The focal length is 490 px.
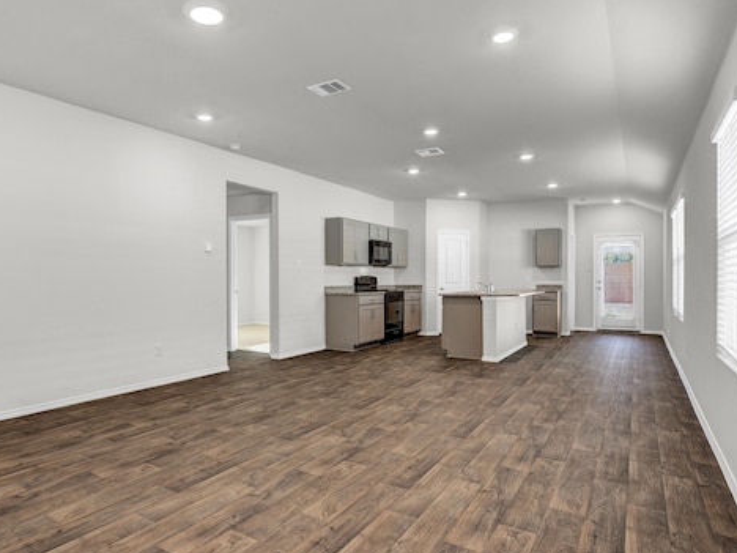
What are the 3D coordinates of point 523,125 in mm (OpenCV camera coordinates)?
(1544, -1531, 5203)

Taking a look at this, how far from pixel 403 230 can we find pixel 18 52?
7.38m

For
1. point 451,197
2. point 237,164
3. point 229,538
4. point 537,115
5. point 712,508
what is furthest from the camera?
point 451,197

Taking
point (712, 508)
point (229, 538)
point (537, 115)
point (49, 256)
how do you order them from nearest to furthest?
point (229, 538) → point (712, 508) → point (49, 256) → point (537, 115)

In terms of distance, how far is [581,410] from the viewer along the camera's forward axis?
4.46m

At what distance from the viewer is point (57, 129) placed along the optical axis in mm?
4127

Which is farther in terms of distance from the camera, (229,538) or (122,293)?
(122,293)

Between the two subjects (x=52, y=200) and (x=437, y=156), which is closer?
(x=52, y=200)

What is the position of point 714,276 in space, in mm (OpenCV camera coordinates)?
(2368, 1, 3684)

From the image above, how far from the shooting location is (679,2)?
274 cm

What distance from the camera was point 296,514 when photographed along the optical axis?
7.78 ft

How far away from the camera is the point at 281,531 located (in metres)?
2.20

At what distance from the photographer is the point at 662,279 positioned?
33.8 ft

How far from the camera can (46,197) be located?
159 inches

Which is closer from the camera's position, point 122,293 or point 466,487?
point 466,487

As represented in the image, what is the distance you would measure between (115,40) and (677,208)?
681 centimetres

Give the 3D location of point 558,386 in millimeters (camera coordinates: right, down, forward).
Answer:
(1954, 1154, 5377)

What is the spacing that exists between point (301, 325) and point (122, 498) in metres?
4.93

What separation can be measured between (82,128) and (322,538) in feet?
13.5

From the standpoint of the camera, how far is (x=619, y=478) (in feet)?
9.80

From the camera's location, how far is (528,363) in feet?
22.2

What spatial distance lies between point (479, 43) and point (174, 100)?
2.59 m

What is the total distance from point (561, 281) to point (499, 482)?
323 inches
